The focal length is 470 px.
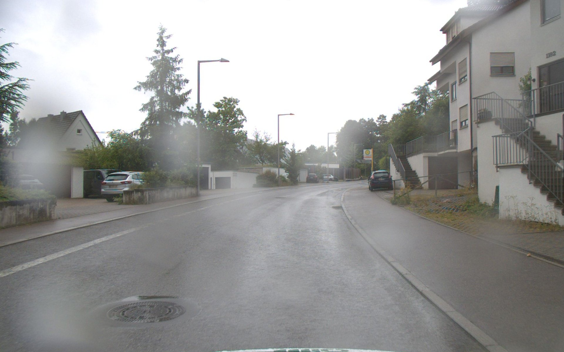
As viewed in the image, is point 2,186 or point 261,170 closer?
point 2,186

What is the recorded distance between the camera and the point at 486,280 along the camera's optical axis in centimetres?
683

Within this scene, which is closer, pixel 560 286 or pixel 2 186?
pixel 560 286

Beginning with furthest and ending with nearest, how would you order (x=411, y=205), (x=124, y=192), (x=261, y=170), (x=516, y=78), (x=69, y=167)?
1. (x=261, y=170)
2. (x=69, y=167)
3. (x=516, y=78)
4. (x=124, y=192)
5. (x=411, y=205)

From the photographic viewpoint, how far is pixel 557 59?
1771 cm

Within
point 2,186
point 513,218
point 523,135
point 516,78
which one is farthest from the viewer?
point 516,78

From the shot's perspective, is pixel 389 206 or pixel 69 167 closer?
pixel 389 206

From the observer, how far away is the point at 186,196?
90.5 ft

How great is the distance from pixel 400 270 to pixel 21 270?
6.02 meters

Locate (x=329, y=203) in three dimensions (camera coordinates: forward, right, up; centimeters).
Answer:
(2644, 238, -159)

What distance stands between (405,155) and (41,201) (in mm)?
30746

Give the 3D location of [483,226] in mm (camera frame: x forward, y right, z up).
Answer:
(13092, 5419, -1399)

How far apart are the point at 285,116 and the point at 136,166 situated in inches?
997

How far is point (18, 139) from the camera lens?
36.1 metres

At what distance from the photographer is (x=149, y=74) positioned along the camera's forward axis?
101 ft

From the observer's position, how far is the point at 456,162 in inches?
1349

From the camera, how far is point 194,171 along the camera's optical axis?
29.9 meters

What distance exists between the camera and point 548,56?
18.1 m

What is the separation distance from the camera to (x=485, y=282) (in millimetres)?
6696

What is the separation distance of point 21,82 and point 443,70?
2631 centimetres

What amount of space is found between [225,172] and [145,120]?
28.5 meters

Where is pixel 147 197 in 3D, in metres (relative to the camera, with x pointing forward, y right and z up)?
(21.89, -6.40, -1.09)

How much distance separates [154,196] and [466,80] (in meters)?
19.4
